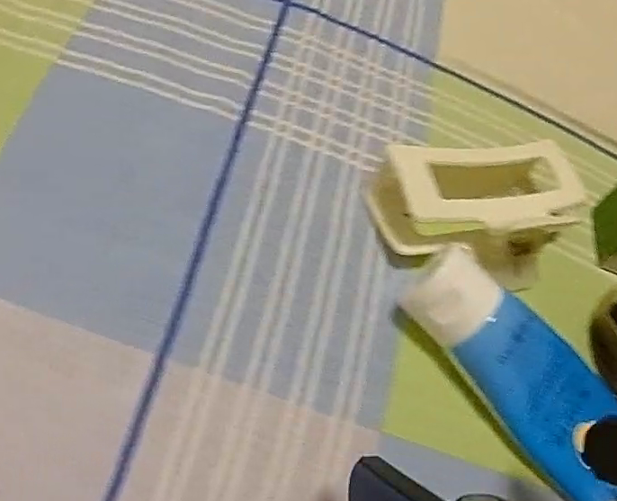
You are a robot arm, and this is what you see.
Query: What distance is the checked tablecloth located at 160,201 from the camera at?
(A) 47 cm
(B) 22 cm
(C) 32 cm
Result: (B) 22 cm
Query: Find the distance between the surface at 128,360 and the camera.
(A) 19 cm
(B) 10 cm
Result: (A) 19 cm
Query: Is the distance from the camera to the surface at 529,183 smaller than the distance from the camera to the surface at 163,364?
(A) No
(B) Yes
Result: (A) No
Query: Could you estimate how far the surface at 16,4 is from the camera?
(A) 25 cm
(B) 13 cm
Result: (A) 25 cm
Query: How far away from the viewer does the surface at 85,296 sit?
(A) 20 cm
(B) 102 cm
(C) 59 cm
(D) 34 cm
Result: (A) 20 cm
Query: What's the distance from my viewpoint to the surface at 492,264?
(A) 41 cm
(B) 120 cm
(C) 24 cm
(D) 70 cm
Result: (C) 24 cm
Query: Find the distance between the surface at 365,340 and the camera.
(A) 14 cm
(B) 35 cm
(C) 22 cm
Result: (C) 22 cm
